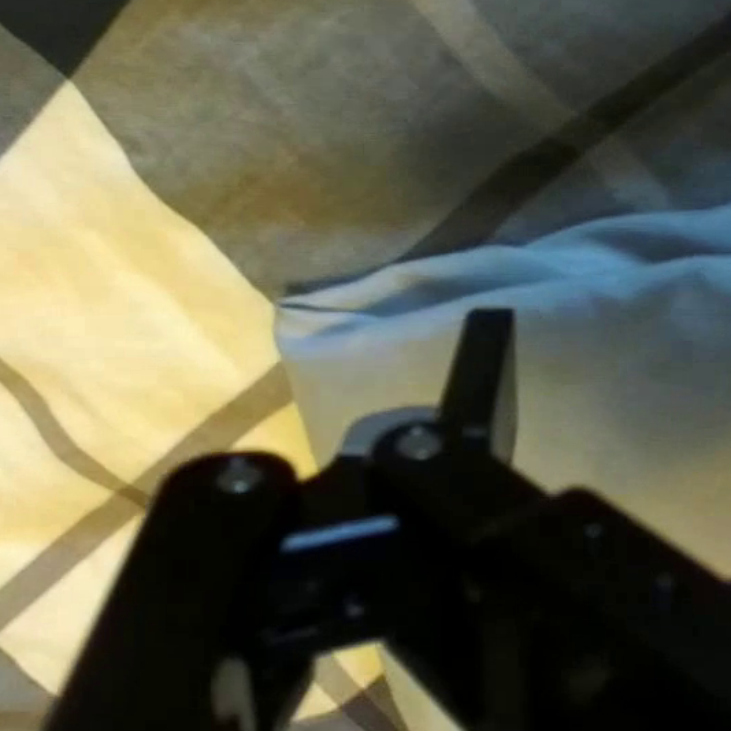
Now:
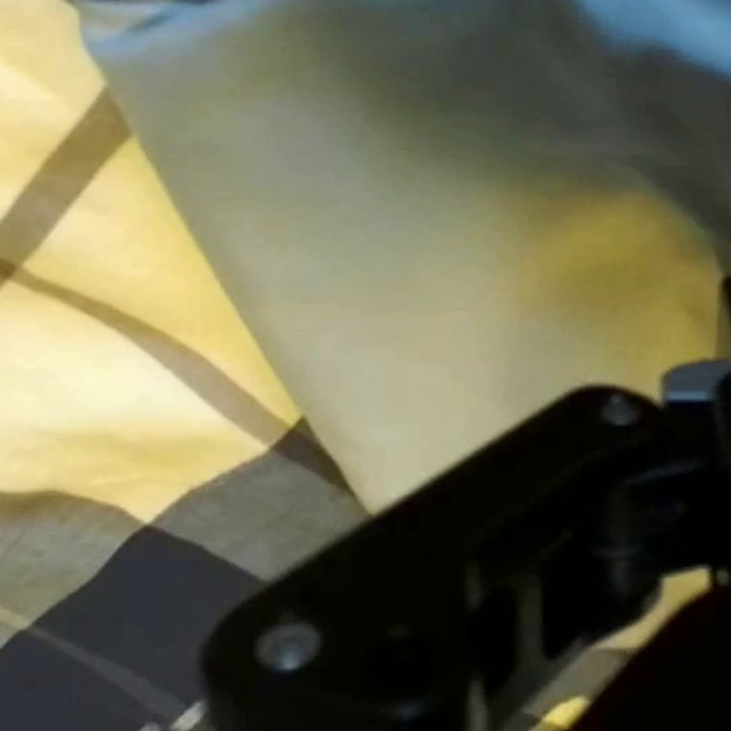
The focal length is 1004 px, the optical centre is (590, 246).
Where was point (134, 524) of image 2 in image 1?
out of view
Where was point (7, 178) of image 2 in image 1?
[173, 426]
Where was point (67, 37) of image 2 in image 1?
[259, 323]
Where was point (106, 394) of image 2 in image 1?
hidden
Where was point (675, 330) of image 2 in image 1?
out of view
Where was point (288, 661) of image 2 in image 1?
on the gripper
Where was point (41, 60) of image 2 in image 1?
[230, 336]
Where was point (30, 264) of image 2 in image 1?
hidden
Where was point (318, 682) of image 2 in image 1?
on the gripper
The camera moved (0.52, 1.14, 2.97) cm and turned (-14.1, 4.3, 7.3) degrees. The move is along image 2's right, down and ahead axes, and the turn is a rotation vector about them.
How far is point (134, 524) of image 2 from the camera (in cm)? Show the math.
Match in image 1: out of view, so can't triangulate
Estimated depth ≈ 30.0 cm
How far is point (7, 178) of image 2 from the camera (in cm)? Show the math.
Match in image 1: (173, 426)
Lens distortion: small
Without the rotation = (173, 426) rotated by (14.1, -4.3, -7.3) degrees = (102, 236)
Disparity in x = 102 - 7 = 95 px
Pixels from centre = 102 - 590 = -488 px
Depth = (focal length * move right - pixels from centre * move ahead) / disparity = (1004 * 0.52 - (-488) * 2.97) / 95 = (522.08 - (-1449.36)) / 95 = 1971.44 / 95 = 20.8 cm
